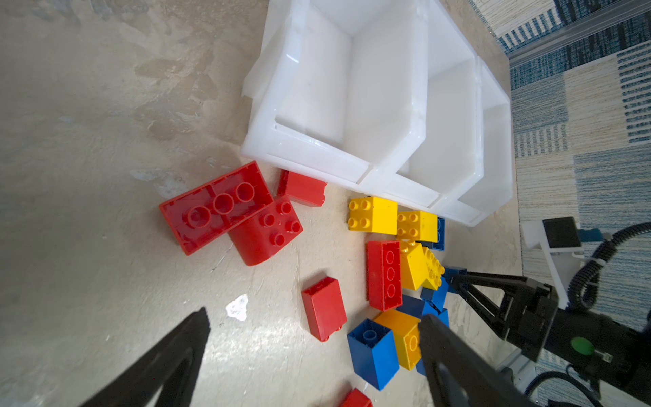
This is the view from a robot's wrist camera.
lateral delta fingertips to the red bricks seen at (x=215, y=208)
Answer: Left: 6.3 centimeters.
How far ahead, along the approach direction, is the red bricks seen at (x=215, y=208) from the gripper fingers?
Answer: 6.2 centimeters.
